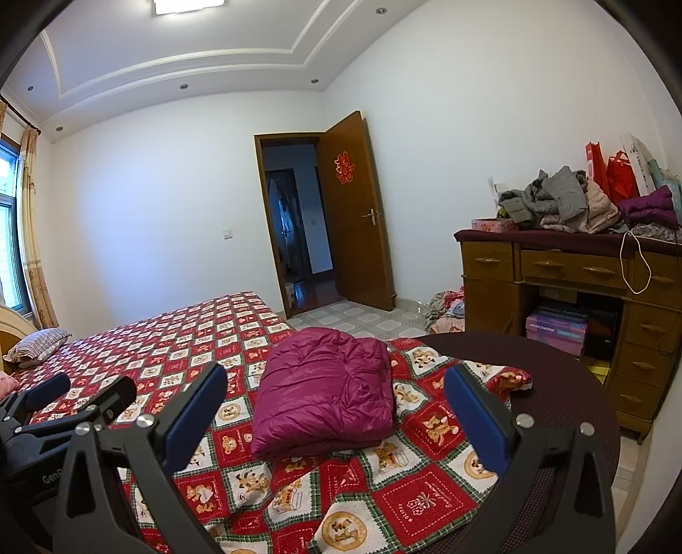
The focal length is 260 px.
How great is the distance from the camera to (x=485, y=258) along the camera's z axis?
99.4cm

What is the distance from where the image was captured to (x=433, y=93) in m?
1.367

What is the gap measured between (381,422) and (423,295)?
1.989 metres

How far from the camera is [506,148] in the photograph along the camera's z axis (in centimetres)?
106.9

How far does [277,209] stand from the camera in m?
4.296

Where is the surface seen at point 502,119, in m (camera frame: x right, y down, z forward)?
(0.953, -0.969, 1.005)

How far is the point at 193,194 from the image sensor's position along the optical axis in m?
2.219

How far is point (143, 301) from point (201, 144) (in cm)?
170.4

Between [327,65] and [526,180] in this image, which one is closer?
[526,180]

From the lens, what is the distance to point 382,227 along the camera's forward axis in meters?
2.397

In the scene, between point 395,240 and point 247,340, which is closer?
point 247,340

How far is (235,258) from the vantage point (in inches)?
98.91

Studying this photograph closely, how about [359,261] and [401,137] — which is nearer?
[401,137]

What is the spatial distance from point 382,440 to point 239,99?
128.77 inches

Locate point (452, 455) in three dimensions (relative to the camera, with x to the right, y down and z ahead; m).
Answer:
(0.157, 0.218, 0.269)

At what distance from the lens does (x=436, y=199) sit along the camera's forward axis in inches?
68.64

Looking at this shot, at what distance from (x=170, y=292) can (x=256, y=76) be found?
2467 millimetres

